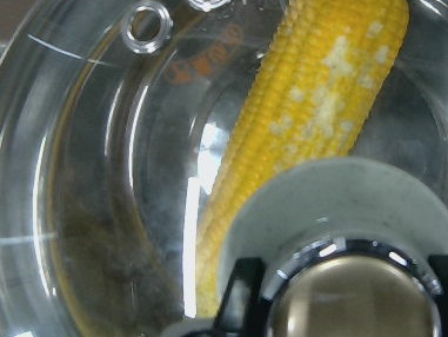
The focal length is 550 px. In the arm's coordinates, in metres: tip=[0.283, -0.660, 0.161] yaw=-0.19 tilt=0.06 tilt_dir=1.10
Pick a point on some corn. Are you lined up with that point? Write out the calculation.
Corn: at (328, 61)
Spot straight below the gripper: (344, 287)
Gap right in the image ~ 0.000 m
Gap up in the image ~ 0.066 m
Image right, in the arm's axes = (cos(yaw), sin(yaw)) = (cos(-0.19), sin(-0.19)) = (0.982, -0.189)
Image up, in the arm's axes = (-sin(yaw), cos(yaw)) = (0.189, 0.982)
Move = gap right * image right + gap up * image up = 0.000 * (0.982, -0.189) + 0.066 * (0.189, 0.982) = (0.012, 0.065) m
Goal = tip + move = (0.283, -0.660) + (0.012, 0.065) = (0.295, -0.595) m
Length of the move = sqrt(0.012**2 + 0.065**2) = 0.066 m
Lined up (within 0.02 m)? 0.066 >= 0.02, so no
